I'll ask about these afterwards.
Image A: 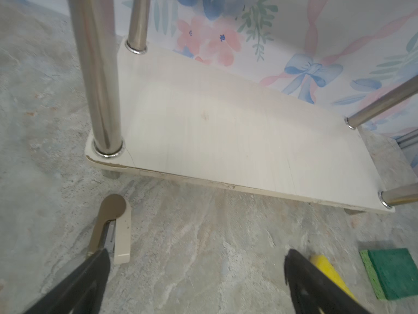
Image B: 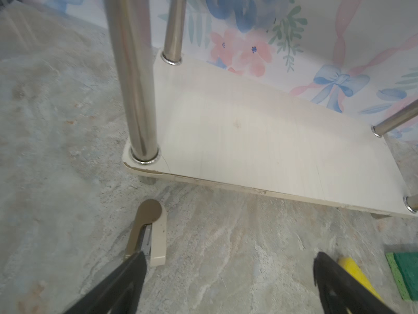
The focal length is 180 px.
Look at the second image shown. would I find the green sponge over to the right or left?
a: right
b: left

a

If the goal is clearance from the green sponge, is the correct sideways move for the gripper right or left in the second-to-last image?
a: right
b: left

b

